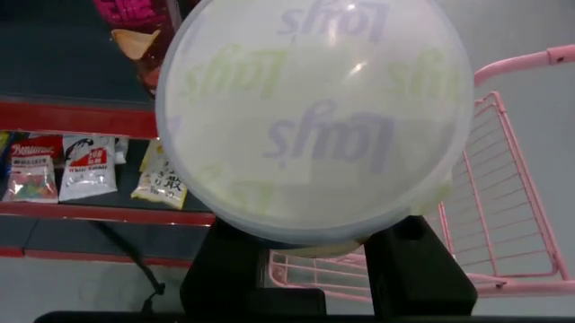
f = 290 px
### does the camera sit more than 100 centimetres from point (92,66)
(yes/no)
no

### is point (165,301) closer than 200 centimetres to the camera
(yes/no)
yes

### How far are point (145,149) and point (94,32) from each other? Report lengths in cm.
42.7 centimetres

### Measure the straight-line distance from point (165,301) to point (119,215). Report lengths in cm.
49.8 centimetres

